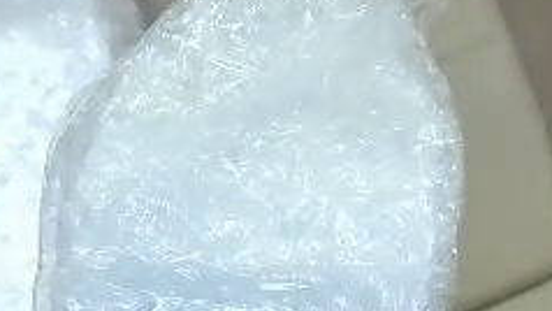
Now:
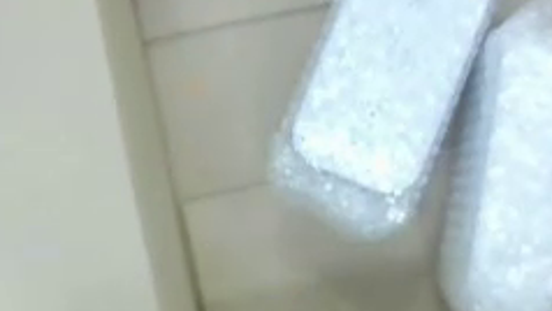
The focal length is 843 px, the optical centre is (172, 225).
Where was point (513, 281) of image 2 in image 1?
out of view
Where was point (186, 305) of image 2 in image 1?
out of view
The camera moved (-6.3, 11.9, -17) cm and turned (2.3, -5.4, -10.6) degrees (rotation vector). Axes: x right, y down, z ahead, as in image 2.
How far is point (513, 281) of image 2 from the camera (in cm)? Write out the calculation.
Match in image 1: out of view, so can't triangulate
Estimated depth: about 37.5 cm
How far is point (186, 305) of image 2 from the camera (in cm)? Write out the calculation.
Match in image 1: out of view, so can't triangulate
Estimated depth: about 44.7 cm
